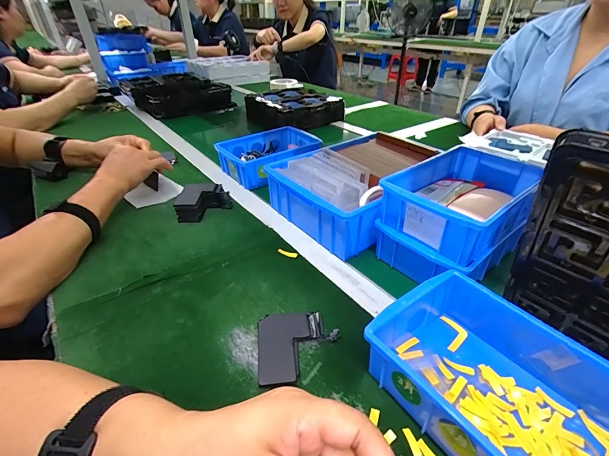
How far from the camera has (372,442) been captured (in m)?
0.17

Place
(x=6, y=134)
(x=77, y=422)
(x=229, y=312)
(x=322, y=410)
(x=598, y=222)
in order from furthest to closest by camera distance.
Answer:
1. (x=6, y=134)
2. (x=229, y=312)
3. (x=598, y=222)
4. (x=77, y=422)
5. (x=322, y=410)

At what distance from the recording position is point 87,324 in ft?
1.18

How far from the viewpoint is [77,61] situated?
2163 millimetres

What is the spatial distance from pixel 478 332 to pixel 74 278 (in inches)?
19.87

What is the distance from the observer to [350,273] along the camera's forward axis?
1.399ft

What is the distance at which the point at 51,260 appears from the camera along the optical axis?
15.56 inches

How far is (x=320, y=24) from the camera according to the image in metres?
1.53

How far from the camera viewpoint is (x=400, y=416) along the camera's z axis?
0.27 metres

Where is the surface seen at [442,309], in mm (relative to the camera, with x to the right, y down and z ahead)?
(155, 91, 354)

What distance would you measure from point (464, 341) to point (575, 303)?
0.332 feet

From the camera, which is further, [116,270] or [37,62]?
[37,62]

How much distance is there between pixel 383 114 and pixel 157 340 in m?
1.07

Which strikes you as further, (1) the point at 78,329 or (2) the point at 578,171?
(1) the point at 78,329

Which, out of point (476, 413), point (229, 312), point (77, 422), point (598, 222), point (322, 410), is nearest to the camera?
point (322, 410)

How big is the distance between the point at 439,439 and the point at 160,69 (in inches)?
73.32

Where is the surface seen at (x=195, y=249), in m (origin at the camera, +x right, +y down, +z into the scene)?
(-0.163, 0.032, 0.468)

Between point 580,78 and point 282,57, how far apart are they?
125.4cm

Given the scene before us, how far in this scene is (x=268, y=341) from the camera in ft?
1.10

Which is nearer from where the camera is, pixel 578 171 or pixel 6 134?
pixel 578 171

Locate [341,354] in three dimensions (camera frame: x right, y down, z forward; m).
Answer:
(0.038, 0.131, 0.327)

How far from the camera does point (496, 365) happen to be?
0.989 ft

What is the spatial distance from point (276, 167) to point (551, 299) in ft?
1.32
